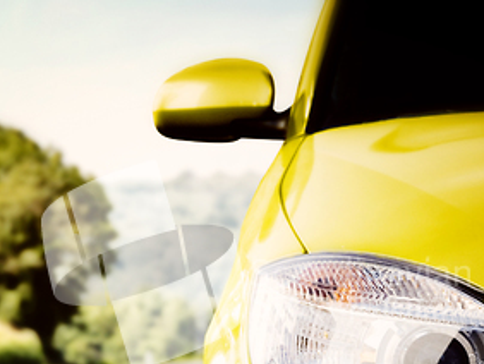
The real-world length of the car side mirror seen at (220, 103) comes to approximately 0.3 m.
Measured from the camera, the car side mirror seen at (220, 103) is 1.6 m away.
